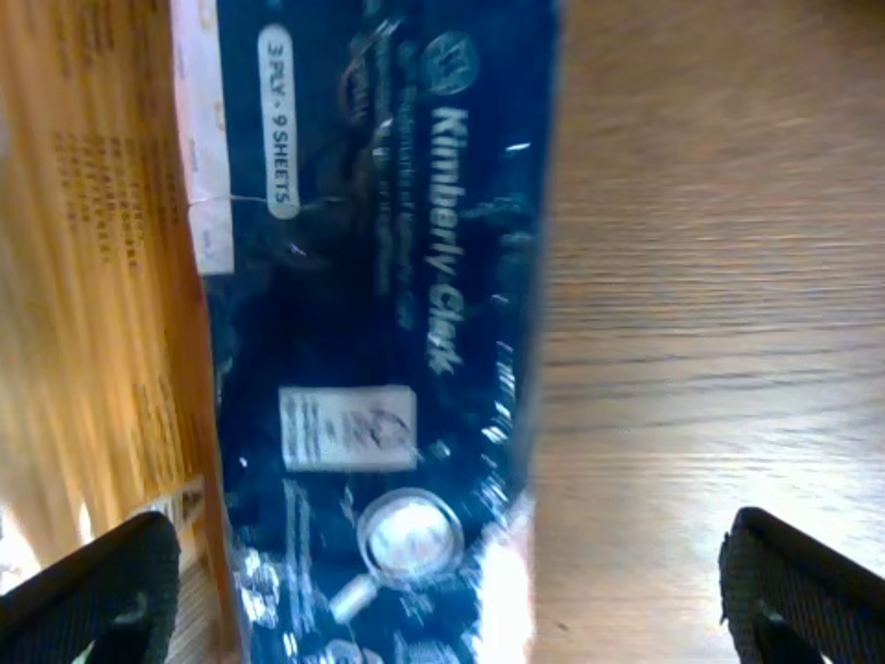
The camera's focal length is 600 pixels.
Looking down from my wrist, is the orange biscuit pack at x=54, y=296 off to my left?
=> yes
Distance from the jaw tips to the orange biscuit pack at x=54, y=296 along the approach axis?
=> 29 millimetres from the fingertips.
